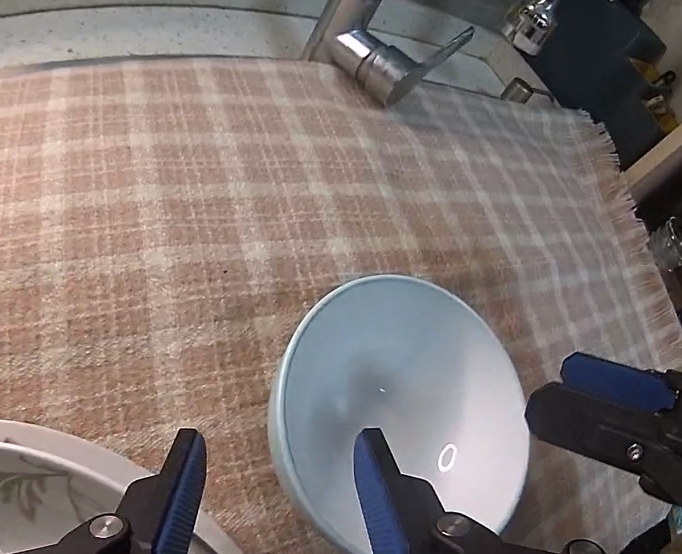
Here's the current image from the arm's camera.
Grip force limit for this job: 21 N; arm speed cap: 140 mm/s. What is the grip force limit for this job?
The grip force limit for this job is 21 N.
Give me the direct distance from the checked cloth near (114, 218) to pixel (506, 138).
35.5 cm
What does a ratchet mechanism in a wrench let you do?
Turn a fastener without repositioning the wrench
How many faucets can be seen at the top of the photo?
One faucet
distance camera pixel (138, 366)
16.5 cm
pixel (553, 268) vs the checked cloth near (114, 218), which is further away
pixel (553, 268)
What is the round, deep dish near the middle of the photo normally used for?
It is a bowl, normally used for holding or serving food.
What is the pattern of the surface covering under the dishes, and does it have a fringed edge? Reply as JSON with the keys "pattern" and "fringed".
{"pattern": "plaid", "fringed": true}
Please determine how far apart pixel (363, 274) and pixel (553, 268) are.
18.5 cm
